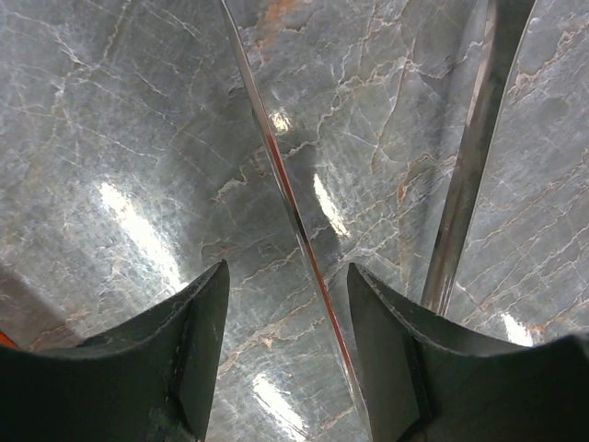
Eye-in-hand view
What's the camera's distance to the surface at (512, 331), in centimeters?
Approximately 19.7 centimeters.
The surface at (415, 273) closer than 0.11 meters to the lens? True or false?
False.
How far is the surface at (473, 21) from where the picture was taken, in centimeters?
Approximately 14.2 centimeters.
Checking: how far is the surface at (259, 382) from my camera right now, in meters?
Approximately 0.182 meters.
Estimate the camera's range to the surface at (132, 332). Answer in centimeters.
Approximately 7.8 centimeters.
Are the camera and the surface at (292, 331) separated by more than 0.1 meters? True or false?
True.
